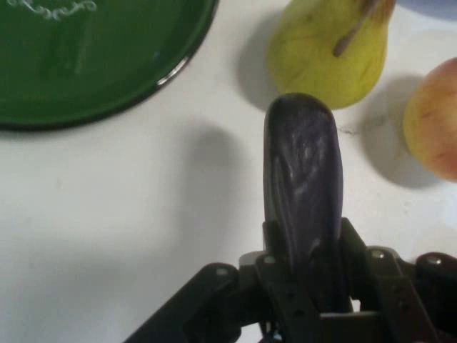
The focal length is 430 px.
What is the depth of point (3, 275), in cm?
25.4
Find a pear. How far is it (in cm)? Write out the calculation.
Pixel: (327, 46)
Edges: (267, 54), (385, 54)
Apparent span = 385 − 267 = 118 px
Real span ≈ 6.9 cm
Depth = focal length × real span / apparent span = 430 × 6.9 / 118 = 25.1 cm
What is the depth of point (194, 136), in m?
0.283
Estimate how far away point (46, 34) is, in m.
0.269
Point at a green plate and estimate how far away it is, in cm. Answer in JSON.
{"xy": [81, 60], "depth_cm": 27.0}
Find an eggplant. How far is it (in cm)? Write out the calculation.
Pixel: (302, 157)
Edges: (265, 205), (341, 201)
Apparent span = √((341 − 265)² + (205 − 201)²) = 76 px
Real span ≈ 3.0 cm
Depth = focal length × real span / apparent span = 430 × 3.0 / 76 = 17.0 cm
